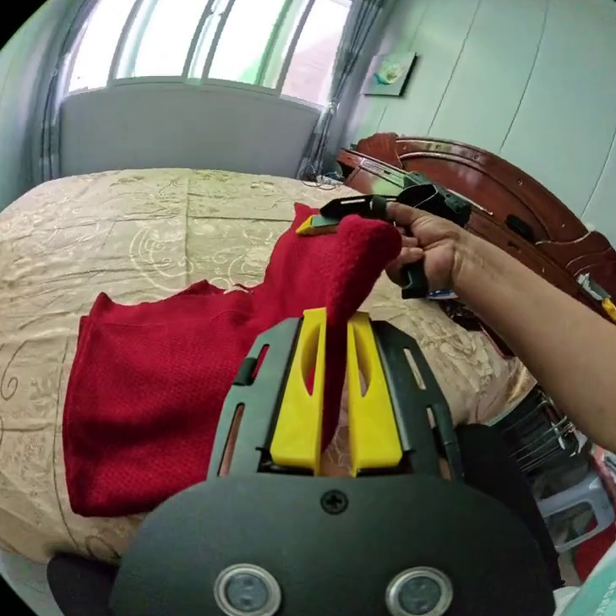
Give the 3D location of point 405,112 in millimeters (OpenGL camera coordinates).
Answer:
(724, 1576, -1431)

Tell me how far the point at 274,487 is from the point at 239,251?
676 millimetres

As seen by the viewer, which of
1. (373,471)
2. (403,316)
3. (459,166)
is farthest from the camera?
(459,166)

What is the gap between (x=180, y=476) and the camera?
21.7 centimetres

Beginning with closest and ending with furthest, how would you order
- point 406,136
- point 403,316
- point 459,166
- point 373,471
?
1. point 373,471
2. point 403,316
3. point 459,166
4. point 406,136

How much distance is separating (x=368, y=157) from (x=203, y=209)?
141.6 cm

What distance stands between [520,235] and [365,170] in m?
1.212

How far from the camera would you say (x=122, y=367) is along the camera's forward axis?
0.978 ft

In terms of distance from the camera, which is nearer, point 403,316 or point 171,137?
point 403,316

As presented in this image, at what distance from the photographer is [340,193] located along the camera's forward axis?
1560 mm

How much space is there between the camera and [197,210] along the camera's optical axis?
820mm

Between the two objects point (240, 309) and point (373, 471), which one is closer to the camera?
point (373, 471)

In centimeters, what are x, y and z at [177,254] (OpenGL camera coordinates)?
(-34.7, 14.1, -57.6)

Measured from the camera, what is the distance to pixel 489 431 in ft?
1.152

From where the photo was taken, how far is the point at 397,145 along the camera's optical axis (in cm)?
149.6

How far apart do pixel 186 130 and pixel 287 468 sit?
240.8 centimetres

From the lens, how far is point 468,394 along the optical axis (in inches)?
17.42

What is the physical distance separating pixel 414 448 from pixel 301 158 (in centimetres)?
265.8

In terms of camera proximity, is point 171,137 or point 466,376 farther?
point 171,137

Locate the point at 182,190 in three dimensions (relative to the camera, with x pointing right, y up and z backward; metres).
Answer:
(-0.594, 0.545, -0.968)

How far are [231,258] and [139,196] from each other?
67.1cm

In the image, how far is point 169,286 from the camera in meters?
0.481

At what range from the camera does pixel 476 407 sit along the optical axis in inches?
17.25
